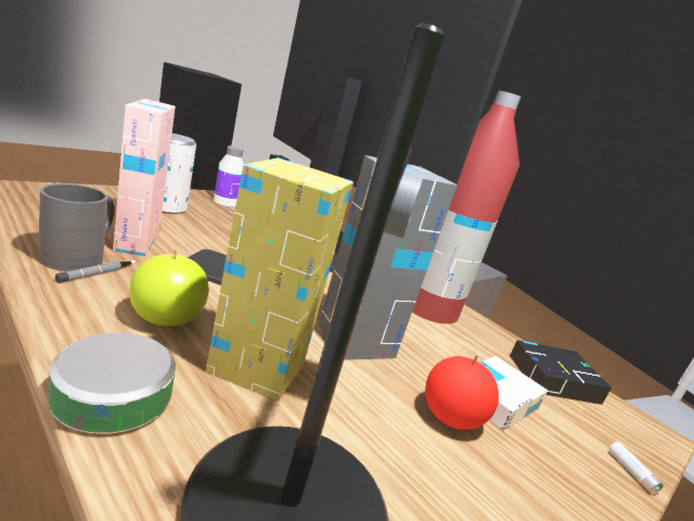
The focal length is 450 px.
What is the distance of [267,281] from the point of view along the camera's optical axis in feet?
1.21

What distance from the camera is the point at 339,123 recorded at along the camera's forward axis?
694 mm

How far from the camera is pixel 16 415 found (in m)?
1.42

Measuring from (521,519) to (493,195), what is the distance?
364 millimetres

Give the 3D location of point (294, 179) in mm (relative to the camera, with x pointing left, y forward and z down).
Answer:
(40, 342, -61)

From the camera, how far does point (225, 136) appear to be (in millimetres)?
2193

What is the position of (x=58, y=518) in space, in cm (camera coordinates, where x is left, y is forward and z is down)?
(74.4, 116.9, 66.3)

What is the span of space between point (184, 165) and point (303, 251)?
46.7 centimetres

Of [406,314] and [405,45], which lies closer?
[406,314]

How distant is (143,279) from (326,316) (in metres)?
0.20

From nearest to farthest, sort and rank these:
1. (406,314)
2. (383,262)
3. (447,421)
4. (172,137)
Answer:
(447,421), (383,262), (406,314), (172,137)

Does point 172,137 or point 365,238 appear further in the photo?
point 172,137

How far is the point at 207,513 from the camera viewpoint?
272 millimetres

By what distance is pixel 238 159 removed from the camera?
2.808ft

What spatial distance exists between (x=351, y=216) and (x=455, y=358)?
18.0cm

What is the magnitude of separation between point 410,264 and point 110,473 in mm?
310

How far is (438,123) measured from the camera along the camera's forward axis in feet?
1.78

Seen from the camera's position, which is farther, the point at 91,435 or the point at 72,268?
the point at 72,268

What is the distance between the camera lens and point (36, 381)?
0.35 m

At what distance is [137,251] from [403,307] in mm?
352

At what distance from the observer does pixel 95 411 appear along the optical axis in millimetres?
309

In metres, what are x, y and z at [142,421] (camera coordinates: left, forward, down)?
(0.149, 0.331, 0.117)

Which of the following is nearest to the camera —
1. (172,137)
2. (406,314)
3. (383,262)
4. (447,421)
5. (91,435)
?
(91,435)
